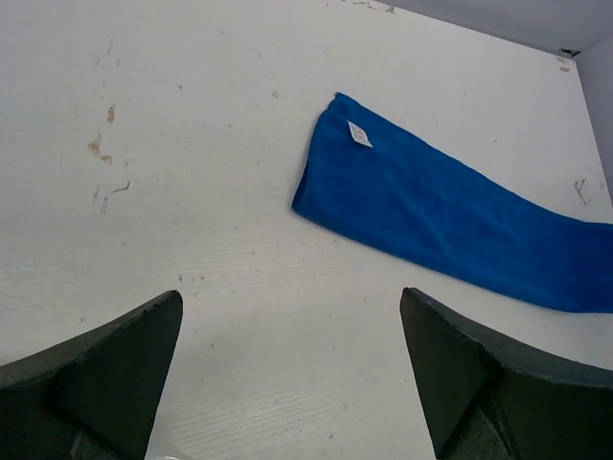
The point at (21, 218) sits 27.9 centimeters from the camera.
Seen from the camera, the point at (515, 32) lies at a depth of 63.8 centimeters.
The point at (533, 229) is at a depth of 54.1 centimeters.
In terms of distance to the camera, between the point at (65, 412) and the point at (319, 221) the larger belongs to the point at (319, 221).
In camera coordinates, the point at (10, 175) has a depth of 28.1 centimeters.
